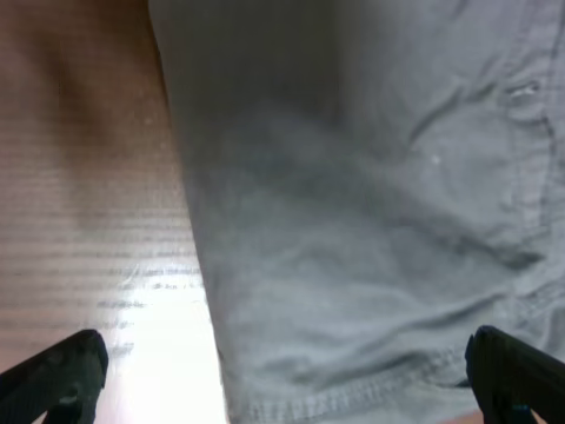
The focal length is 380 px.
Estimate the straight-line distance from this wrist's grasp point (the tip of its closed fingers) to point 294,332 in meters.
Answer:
0.110

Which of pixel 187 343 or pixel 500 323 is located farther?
pixel 500 323

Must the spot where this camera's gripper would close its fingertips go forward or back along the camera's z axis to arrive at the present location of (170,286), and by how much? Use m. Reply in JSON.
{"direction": "forward", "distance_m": 0.082}

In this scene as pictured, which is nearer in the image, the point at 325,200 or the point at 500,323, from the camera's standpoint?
the point at 325,200

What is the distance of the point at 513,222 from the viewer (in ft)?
0.753

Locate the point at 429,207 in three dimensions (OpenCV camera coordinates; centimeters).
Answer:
(8.0, -0.2, 20.8)

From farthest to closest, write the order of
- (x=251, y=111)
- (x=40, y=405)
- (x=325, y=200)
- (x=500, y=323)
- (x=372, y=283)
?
1. (x=500, y=323)
2. (x=372, y=283)
3. (x=325, y=200)
4. (x=251, y=111)
5. (x=40, y=405)

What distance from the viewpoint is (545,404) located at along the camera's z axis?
0.221 ft

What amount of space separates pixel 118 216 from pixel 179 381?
0.089 m

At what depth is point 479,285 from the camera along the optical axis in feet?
0.770

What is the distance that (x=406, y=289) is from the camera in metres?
0.218

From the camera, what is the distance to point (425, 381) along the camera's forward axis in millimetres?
237

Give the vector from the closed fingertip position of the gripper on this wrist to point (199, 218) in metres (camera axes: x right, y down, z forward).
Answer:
(-0.038, -0.031, 0.079)

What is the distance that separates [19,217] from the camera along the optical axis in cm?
15.1

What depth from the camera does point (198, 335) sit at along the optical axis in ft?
0.614

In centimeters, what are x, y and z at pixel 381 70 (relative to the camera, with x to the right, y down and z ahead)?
(4.8, -6.8, 18.3)

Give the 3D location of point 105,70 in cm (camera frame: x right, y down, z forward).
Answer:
(-6.9, -5.5, 14.9)

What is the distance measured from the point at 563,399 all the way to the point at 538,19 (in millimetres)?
217

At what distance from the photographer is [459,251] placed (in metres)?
0.223

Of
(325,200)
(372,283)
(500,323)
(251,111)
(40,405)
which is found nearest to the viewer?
(40,405)

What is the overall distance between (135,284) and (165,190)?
45mm

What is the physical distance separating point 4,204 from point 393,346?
0.206 meters

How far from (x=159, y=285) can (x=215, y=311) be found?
0.031 metres

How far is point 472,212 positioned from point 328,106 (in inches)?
4.29

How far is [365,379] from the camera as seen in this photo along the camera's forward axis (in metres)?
0.223

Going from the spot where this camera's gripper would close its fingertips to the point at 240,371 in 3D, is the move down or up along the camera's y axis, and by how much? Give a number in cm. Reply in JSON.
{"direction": "down", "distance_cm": 5.0}

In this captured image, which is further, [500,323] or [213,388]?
[500,323]
